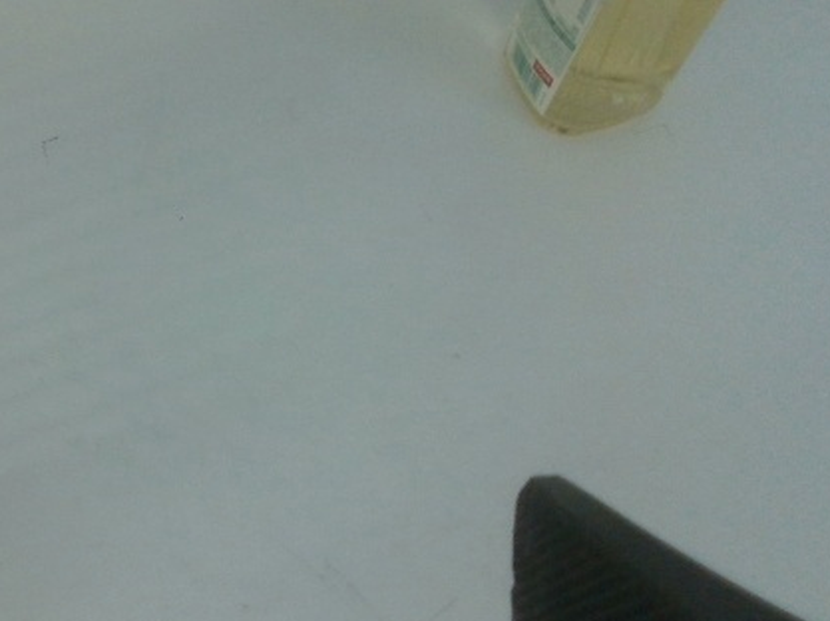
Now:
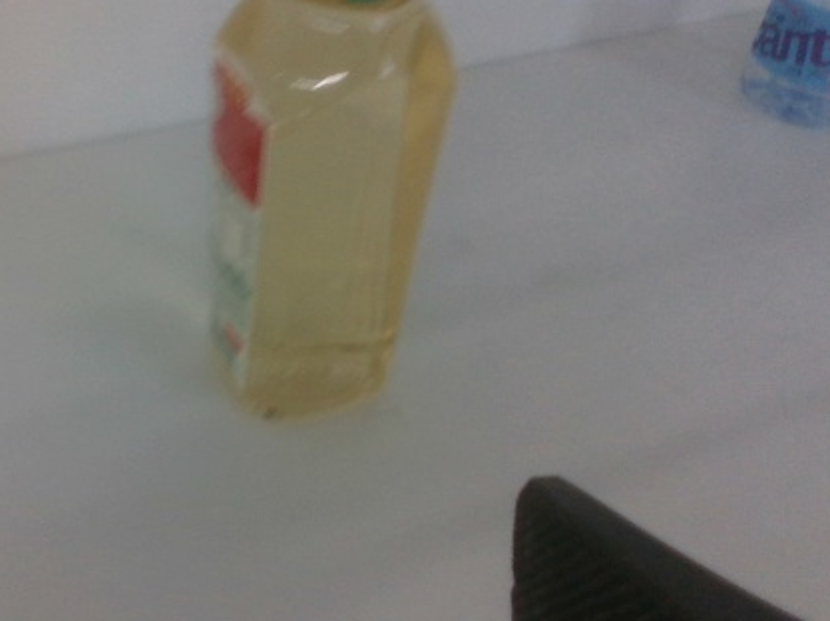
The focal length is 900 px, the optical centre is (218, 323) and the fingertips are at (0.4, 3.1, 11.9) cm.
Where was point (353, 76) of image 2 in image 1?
out of view
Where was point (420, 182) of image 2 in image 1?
out of view
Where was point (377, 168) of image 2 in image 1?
out of view
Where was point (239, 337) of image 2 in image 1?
[552, 73]
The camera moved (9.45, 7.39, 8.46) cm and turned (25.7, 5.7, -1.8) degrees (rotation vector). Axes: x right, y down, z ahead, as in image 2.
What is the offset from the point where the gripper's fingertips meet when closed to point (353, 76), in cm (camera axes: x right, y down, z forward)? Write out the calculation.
Same point in image 1: out of view, so can't triangulate
Estimated depth ≈ 24.8 cm
Right of the camera = (x - centre x) × depth / focal length = (353 - 218) × 24.8 / 900 = 3.7 cm
Down from the camera = (y - centre y) × depth / focal length = (76 - 323) × 24.8 / 900 = -6.8 cm
Offset = (right, down, depth) - fingertips = (3.7, -6.8, 24.8) - (0.4, 3.1, 11.9) = (3.3, -9.9, 12.9) cm
If I closed now, would that point be between the fingertips? no
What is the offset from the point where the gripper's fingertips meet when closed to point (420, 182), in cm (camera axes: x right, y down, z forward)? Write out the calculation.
Same point in image 1: out of view, so can't triangulate
Estimated depth ≈ 28.9 cm
Right of the camera = (x - centre x) × depth / focal length = (420 - 218) × 28.9 / 900 = 6.5 cm
Down from the camera = (y - centre y) × depth / focal length = (182 - 323) × 28.9 / 900 = -4.5 cm
Offset = (right, down, depth) - fingertips = (6.5, -4.5, 28.9) - (0.4, 3.1, 11.9) = (6.1, -7.6, 17.0) cm
If I closed now, would that point be between the fingertips? no
